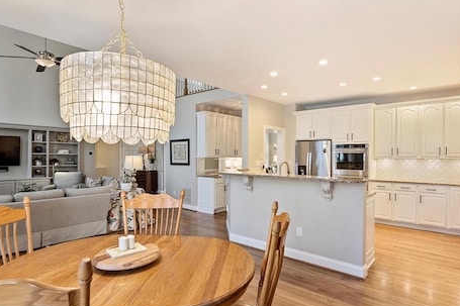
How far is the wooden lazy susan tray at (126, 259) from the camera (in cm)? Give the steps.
Edge pixels: (91, 262), (160, 252)
Actual span ≈ 38.2 cm
Apparent span = √((160 - 91)² + (262 - 252)²) = 70 px
Focal length ≈ 270 px
Distance from the camera = focal length · actual span / apparent span = 270 · 38.2 / 70 = 147.3 cm
